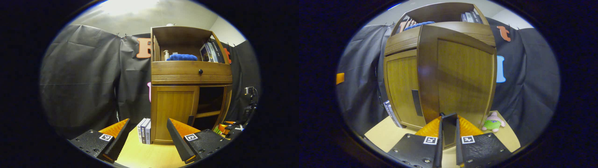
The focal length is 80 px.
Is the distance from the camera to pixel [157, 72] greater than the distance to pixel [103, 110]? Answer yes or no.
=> no
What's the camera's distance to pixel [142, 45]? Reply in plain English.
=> 801 mm or so.
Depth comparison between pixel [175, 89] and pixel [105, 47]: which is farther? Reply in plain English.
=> Pixel [105, 47].
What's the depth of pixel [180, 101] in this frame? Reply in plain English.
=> I'd say 362 mm.
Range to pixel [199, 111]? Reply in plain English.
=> 409 mm.
